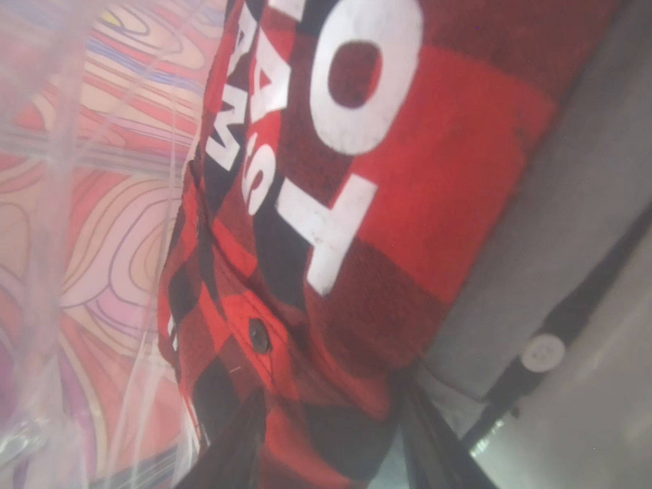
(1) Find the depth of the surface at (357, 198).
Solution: 8.2 centimetres
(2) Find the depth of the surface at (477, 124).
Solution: 6.0 centimetres
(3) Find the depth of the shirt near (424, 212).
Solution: 7.0 centimetres
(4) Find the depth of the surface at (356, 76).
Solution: 8.0 centimetres
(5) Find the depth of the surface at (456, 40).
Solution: 6.0 centimetres
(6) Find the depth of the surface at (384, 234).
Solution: 7.7 centimetres
